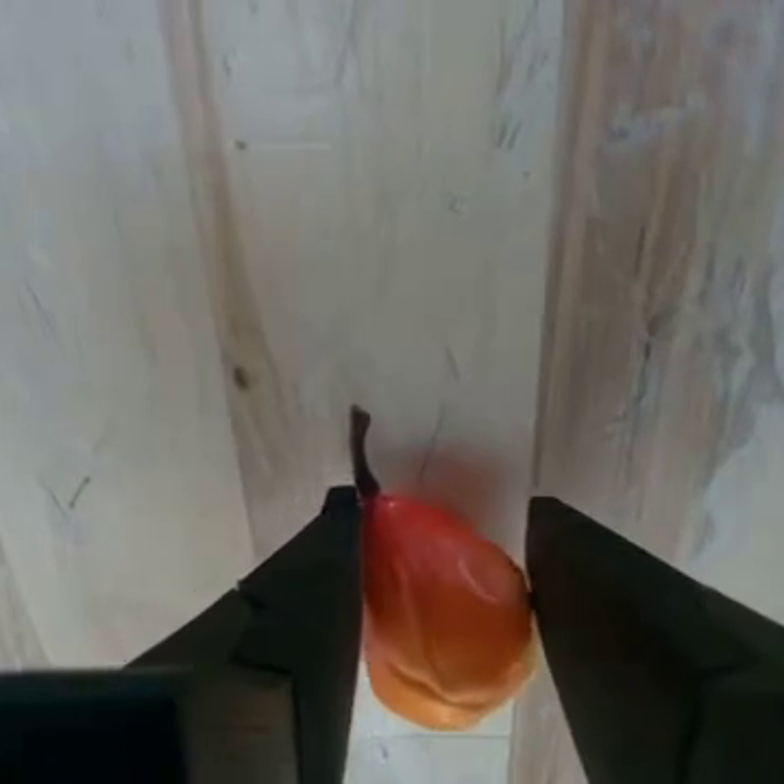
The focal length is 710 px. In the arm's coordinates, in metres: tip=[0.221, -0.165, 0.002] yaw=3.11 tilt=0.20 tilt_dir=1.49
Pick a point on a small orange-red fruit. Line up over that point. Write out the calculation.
Small orange-red fruit: at (441, 615)
Going straight down, the gripper lands at: (441, 522)
Gap right in the image ≈ -0.001 m
Gap up in the image ≈ -0.004 m
Image right, in the arm's axes = (cos(yaw), sin(yaw)) = (cos(3.11), sin(3.11)) = (-1.000, 0.032)
Image up, in the arm's axes = (-sin(yaw), cos(yaw)) = (-0.032, -1.000)
Move = gap right × image right + gap up × image up = -0.001 × (-1.000, 0.032) + (-0.004) × (-0.032, -1.000) = (0.001, 0.004) m
Target = tip + move = (0.221, -0.165) + (0.001, 0.004) = (0.222, -0.161) m
Length of the move = √(0.001² + 0.004²) = 0.004 m
Lined up before moving (within 0.02 m)? 0.004 < 0.02, so yes
